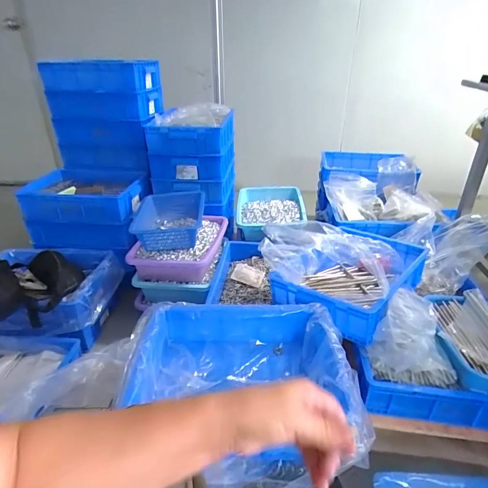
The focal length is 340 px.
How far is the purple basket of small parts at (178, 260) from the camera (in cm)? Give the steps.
Edge pixels: (125, 261), (228, 222)
True size ≈ 41.1 cm
Apparent size = √((228 - 125)² + (261 - 222)²) = 110 px
Depth = focal length · true size / apparent size = 340 · 41.1 / 110 = 127.0 cm
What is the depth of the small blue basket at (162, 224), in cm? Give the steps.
Edge pixels: (130, 225), (201, 225)
True size ≈ 25.7 cm
Apparent size = 201 - 130 = 71 px
Depth = focal length · true size / apparent size = 340 · 25.7 / 71 = 123.1 cm
